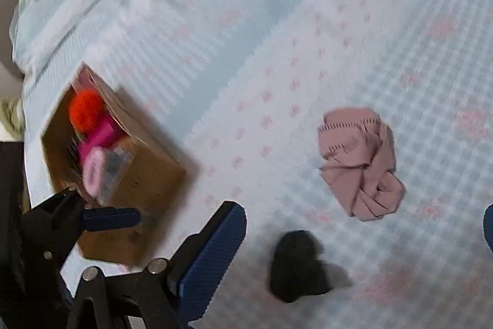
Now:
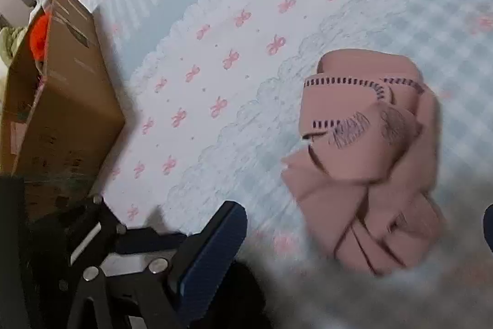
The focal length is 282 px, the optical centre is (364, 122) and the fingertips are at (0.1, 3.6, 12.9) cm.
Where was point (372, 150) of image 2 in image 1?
[362, 151]
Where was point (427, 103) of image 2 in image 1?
[384, 129]
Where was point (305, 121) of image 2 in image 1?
[323, 149]
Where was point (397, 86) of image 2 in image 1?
[367, 123]
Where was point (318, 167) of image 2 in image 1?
[338, 163]
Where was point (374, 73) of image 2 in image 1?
[354, 119]
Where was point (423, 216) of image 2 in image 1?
[391, 182]
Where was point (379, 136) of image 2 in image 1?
[364, 145]
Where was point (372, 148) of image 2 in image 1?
[362, 151]
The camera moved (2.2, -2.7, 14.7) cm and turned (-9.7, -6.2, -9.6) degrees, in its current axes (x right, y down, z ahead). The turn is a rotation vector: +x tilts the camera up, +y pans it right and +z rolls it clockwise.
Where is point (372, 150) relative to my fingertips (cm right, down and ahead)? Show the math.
Match in image 1: (362, 151)
Lens distortion: small
Without the rotation = (362, 151) rotated by (9.7, 6.2, 9.6) degrees = (392, 105)
Parallax in y = 105 − 150 = -45 px
Pixels from centre = 105 − 122 = -17 px
Depth = (focal length × move down − pixels from centre × move ahead) / parallax = (282 × (-2.7) − (-17) × 14.7) / (-45) = (-761.4 − (-249.9)) / (-45) = -511.5 / (-45) = 11.4 cm
Right of the camera = (x − centre x) × depth / focal length = (372 − 364) × 11.4 / 282 = 0.3 cm
Down from the camera = (y − centre y) × depth / focal length = (150 − 122) × 11.4 / 282 = 1.1 cm
Offset = (right, down, depth) − fingertips = (0.3, 1.1, 11.4) − (0.1, 3.6, 12.9) = (0.2, -2.5, -1.5) cm
Is that point where the fingertips would close? no
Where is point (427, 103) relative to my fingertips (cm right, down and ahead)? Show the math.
Match in image 1: (384, 129)
Lens distortion: small
Without the rotation = (384, 129) rotated by (9.7, 6.2, 9.6) degrees = (418, 87)
Parallax in y = 87 − 103 = -16 px
Pixels from centre = 87 − 122 = -35 px
Depth = (focal length × move down − pixels from centre × move ahead) / parallax = (282 × (-2.7) − (-35) × 14.7) / (-16) = (-761.4 − (-514.5)) / (-16) = -246.9 / (-16) = 15.4 cm
Right of the camera = (x − centre x) × depth / focal length = (427 − 364) × 15.4 / 282 = 3.4 cm
Down from the camera = (y − centre y) × depth / focal length = (103 − 122) × 15.4 / 282 = -1.0 cm
Offset = (right, down, depth) − fingertips = (3.4, -1.0, 15.4) − (0.1, 3.6, 12.9) = (3.3, -4.6, 2.5) cm
Is that point where the fingertips would close? no
